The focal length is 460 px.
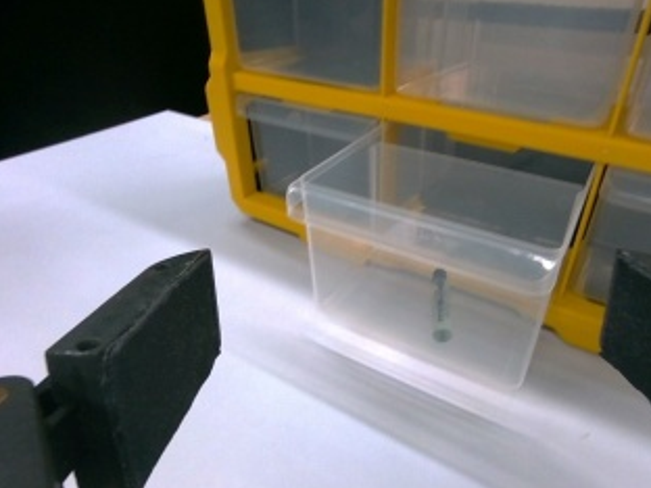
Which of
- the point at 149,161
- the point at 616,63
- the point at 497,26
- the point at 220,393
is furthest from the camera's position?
the point at 149,161

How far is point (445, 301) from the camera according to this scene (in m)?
0.190

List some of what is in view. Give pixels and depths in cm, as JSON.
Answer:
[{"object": "drawer", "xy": [430, 257], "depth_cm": 17.1}, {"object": "dark screw", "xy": [441, 305], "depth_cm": 19.3}]

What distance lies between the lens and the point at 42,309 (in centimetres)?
30.6

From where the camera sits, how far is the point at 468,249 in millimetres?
162

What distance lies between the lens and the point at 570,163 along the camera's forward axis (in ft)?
0.706

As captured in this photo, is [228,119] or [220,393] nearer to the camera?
[220,393]

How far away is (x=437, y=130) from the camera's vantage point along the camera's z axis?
0.815ft

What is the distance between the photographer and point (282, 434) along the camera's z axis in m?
0.215

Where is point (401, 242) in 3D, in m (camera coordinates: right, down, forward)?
(0.030, 0.000, 0.176)

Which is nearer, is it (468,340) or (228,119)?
(468,340)

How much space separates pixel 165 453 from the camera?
0.697 ft

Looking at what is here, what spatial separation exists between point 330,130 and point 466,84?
3.49 inches

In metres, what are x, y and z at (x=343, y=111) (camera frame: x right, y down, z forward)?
(0.011, -0.081, 0.277)

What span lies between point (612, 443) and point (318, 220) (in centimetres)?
16.7

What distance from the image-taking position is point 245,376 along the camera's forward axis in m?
0.246

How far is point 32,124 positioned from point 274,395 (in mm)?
1113

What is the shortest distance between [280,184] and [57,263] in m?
0.171
